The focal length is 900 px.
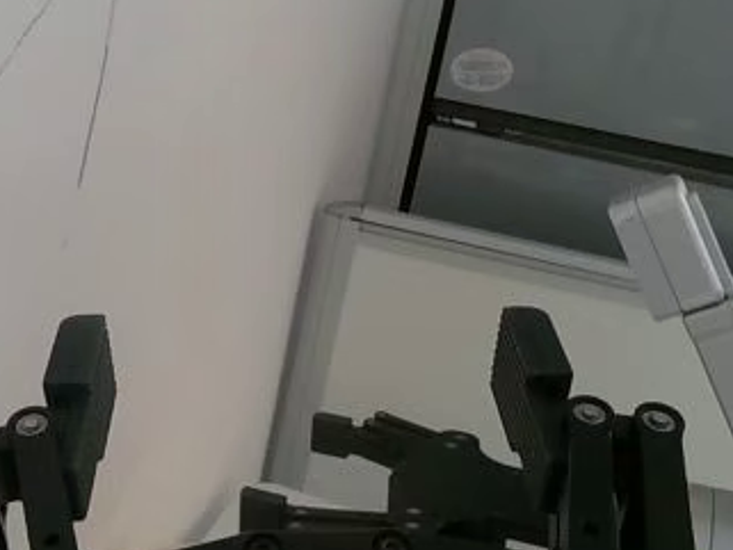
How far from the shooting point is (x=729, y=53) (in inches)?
43.42

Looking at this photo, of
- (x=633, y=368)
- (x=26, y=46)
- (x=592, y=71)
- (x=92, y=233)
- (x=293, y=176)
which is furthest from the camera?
(x=592, y=71)

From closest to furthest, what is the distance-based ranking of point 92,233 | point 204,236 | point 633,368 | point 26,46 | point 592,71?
point 26,46 → point 92,233 → point 204,236 → point 633,368 → point 592,71

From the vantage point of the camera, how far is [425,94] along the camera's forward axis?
1.137 m

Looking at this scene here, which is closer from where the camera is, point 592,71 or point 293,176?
point 293,176

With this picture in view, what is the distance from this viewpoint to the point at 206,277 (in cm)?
59.0

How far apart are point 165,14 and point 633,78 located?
2.694ft

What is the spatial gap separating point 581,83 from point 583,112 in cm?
3.6

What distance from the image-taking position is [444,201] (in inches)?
46.74

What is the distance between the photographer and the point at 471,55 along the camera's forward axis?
113.4cm

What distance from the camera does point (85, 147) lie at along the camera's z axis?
376 millimetres

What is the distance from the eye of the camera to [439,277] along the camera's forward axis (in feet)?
3.119

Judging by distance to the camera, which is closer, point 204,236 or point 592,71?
point 204,236

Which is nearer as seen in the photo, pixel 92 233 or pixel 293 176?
pixel 92 233

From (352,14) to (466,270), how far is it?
0.948 ft

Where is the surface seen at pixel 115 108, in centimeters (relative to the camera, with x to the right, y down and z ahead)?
(-11.4, -7.6, 39.7)

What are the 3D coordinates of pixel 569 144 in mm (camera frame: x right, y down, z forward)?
(250, -163, 1145)

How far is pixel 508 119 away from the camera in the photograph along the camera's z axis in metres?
1.148

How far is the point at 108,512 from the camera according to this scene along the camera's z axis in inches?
20.77

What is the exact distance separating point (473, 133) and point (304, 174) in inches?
16.25

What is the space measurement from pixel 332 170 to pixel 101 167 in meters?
0.551

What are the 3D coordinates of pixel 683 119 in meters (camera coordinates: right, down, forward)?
(0.382, -0.189, 1.128)

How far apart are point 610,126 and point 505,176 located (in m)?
0.140
